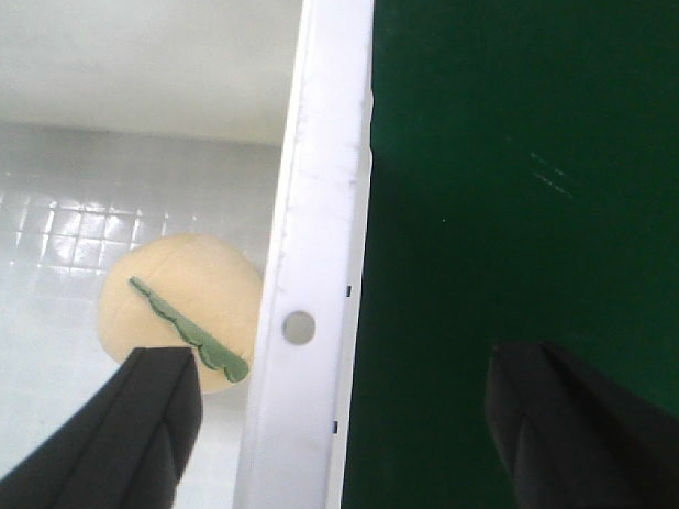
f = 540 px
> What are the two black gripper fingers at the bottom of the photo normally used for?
Gripping and picking up objects
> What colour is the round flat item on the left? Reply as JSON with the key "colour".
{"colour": "beige"}
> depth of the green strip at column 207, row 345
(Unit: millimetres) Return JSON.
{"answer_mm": 263}
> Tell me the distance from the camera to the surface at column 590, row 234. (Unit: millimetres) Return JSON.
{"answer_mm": 330}
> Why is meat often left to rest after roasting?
Resting lets the juices settle so that less is lost when the meat is cut.
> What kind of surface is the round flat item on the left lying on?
It is lying on a pale, shiny surface with a grid pattern on part of it.
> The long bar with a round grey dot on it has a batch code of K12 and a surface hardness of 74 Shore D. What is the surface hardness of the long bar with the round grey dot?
74 Shore D
